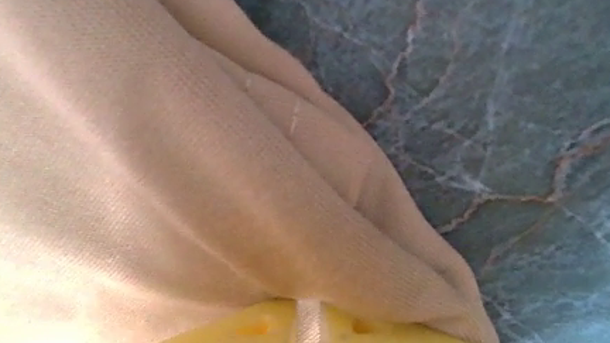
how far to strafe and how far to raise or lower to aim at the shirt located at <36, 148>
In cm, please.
3.9 cm to the left / 3.4 cm up
